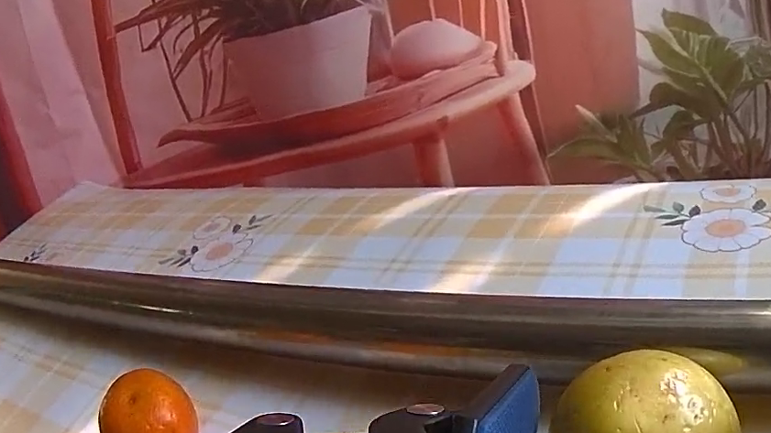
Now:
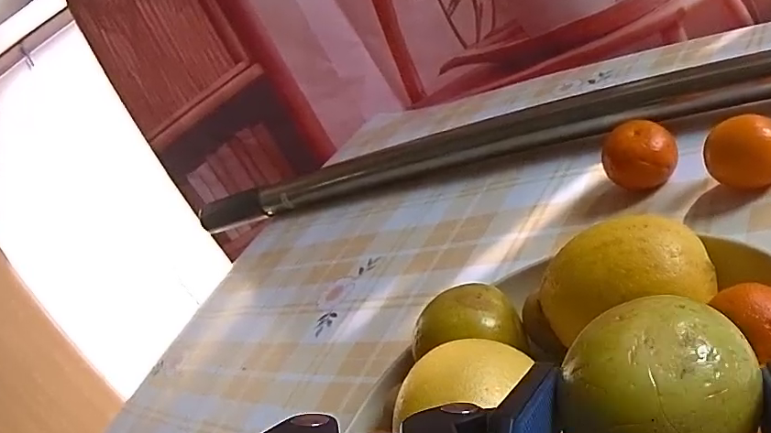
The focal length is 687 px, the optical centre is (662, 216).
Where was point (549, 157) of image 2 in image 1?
[119, 349]
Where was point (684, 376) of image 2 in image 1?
moved
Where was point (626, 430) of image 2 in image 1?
moved
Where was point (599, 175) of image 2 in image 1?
hidden
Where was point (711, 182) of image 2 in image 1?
out of view
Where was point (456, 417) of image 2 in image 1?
on the gripper
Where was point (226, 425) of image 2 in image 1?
out of view
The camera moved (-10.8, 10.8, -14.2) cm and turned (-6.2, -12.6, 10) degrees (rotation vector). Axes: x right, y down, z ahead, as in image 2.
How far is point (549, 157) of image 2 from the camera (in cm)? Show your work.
Match in image 1: (119, 349)
Lens distortion: too large to triangulate
Estimated depth ≈ 43.5 cm
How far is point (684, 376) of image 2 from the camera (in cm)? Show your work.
Match in image 1: it moved, so can't triangulate
Estimated depth ≈ 12.1 cm
